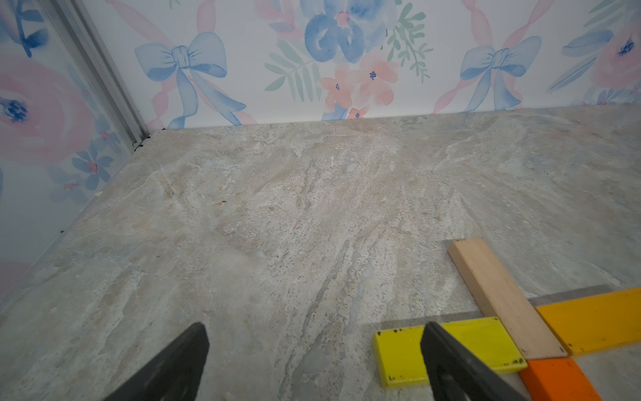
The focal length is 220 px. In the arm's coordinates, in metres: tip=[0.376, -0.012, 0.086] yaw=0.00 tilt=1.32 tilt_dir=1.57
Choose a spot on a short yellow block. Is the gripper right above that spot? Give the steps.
Short yellow block: at (484, 336)
Going straight down, the gripper lands at: (320, 381)
Error right in the picture: about 0.110 m
Error up in the picture: about 0.018 m
Picture right, in the arm's axes = (cos(yaw), sin(yaw)) = (cos(0.00), sin(0.00)) = (1.000, 0.000)
Picture up, in the arm's axes = (-sin(yaw), cos(yaw)) = (0.000, 1.000)
Move = error right * picture right + error up * picture up = 0.110 * (1.000, 0.000) + 0.018 * (0.000, 1.000) = (0.110, 0.018) m
Goal = tip + move = (0.376, -0.012) + (0.110, 0.018) = (0.486, 0.006) m
Length of the move = sqrt(0.110^2 + 0.018^2) = 0.111 m
Lined up (within 0.02 m)? 0.111 >= 0.02, so no
